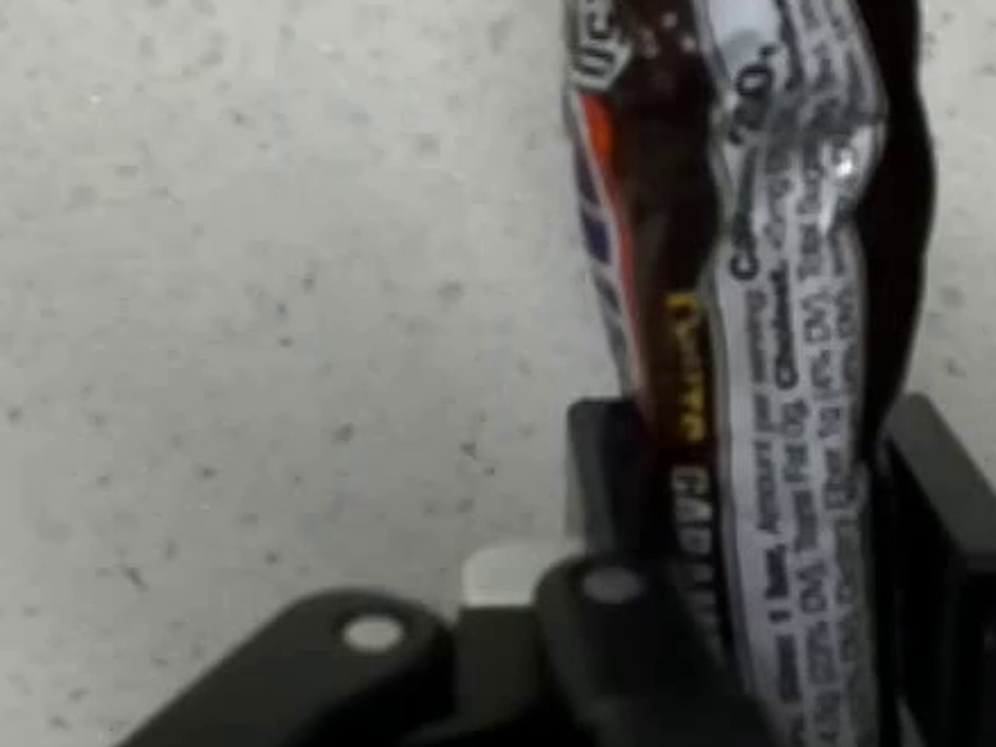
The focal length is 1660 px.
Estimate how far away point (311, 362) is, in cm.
22.2
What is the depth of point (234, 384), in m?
0.224
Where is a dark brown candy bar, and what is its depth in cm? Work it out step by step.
Pixel: (747, 23)
Edge pixels: (605, 314), (919, 286)
Apparent size = sqrt((919 - 605)^2 + (314 - 286)^2) = 315 px
Actual size ≈ 2.8 cm
Depth = focal length * actual size / apparent size = 1660 * 2.8 / 315 = 14.8 cm
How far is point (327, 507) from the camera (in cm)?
22.8
